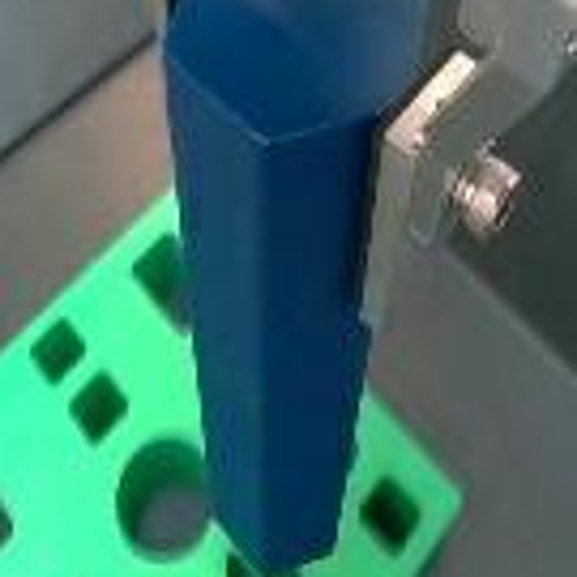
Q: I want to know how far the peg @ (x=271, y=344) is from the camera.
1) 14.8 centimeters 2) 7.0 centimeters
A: 1
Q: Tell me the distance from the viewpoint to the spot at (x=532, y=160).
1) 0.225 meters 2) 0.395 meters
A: 2
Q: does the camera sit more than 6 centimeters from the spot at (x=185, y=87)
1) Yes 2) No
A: 1
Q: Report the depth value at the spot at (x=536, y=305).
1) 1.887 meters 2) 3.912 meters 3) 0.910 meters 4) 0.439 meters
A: 4
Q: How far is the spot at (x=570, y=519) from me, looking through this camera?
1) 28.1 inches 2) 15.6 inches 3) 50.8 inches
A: 2
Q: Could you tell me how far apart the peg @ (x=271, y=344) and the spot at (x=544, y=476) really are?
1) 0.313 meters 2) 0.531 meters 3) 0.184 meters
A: 1
